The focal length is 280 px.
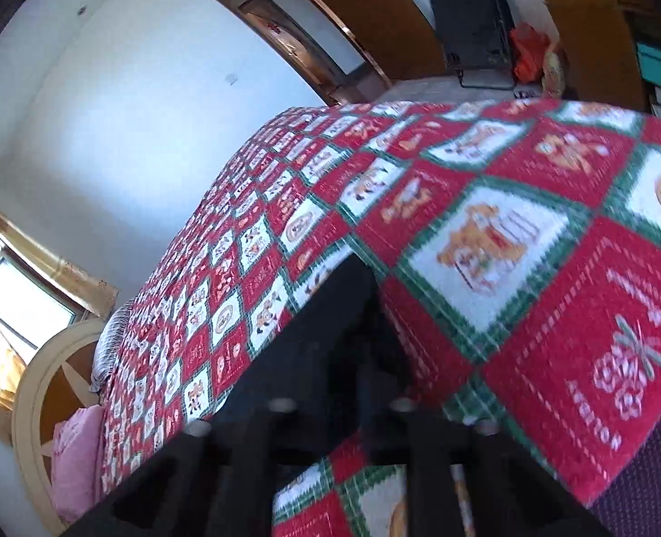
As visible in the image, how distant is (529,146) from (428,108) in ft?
0.861

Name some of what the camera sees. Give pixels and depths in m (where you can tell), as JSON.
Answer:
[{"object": "quilt", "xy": [538, 259], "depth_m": 0.102}, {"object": "black pants", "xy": [316, 327]}]

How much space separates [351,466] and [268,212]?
490 mm

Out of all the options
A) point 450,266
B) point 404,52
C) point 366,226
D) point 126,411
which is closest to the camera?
point 450,266

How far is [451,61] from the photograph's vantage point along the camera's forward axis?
4.529ft

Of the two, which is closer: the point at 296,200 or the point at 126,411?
the point at 296,200

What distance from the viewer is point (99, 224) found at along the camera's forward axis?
74.71 inches

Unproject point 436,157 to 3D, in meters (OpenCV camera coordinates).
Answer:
(0.098, -0.104, 0.233)

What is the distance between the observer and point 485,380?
0.095 meters

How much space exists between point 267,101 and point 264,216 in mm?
2022

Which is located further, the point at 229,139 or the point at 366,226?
the point at 229,139

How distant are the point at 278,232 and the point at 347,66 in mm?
4173

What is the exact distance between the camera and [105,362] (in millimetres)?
1109

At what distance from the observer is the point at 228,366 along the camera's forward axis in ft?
1.091

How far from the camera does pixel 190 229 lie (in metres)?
1.188

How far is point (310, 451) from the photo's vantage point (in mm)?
61

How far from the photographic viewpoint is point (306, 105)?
7.073ft

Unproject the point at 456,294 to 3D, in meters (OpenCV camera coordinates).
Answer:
(0.064, 0.013, 0.131)
